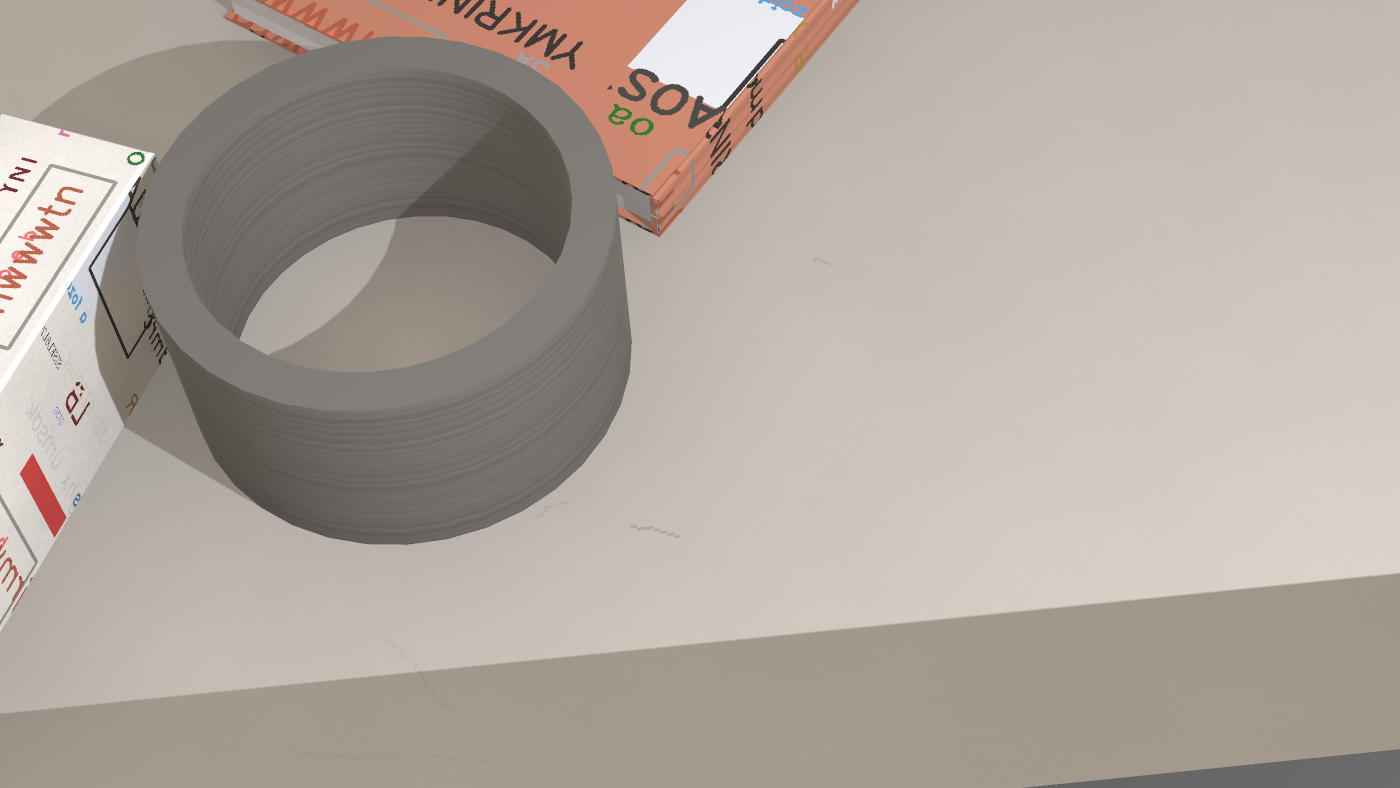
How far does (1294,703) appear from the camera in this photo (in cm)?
41.3

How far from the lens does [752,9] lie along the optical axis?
501 millimetres

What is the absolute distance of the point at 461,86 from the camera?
0.449 metres

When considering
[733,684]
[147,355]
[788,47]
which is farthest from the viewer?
[788,47]

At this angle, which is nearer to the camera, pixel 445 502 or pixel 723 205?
pixel 445 502

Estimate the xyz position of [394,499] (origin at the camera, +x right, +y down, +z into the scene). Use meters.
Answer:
(-0.059, 0.020, 0.426)

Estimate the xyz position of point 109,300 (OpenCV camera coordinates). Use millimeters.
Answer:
(-118, -19, 438)

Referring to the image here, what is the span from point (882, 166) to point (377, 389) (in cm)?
14.2

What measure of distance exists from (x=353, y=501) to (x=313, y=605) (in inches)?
0.92

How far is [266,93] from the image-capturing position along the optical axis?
17.53 inches

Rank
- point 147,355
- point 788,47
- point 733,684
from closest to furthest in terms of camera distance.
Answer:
point 733,684 < point 147,355 < point 788,47

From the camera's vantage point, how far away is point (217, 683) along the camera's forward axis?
0.424 meters

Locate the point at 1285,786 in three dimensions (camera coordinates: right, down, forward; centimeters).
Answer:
(5.3, 3.5, 19.8)

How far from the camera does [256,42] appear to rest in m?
0.520

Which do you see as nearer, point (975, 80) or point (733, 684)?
point (733, 684)

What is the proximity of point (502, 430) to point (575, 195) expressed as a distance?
0.048 meters

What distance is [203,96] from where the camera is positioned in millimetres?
510

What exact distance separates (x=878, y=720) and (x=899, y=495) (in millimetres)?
50

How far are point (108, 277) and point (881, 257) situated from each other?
162mm

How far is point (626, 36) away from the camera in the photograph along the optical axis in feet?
1.632

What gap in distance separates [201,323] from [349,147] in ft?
0.224

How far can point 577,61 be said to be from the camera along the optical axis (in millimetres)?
494

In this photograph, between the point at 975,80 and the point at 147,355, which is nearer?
the point at 147,355
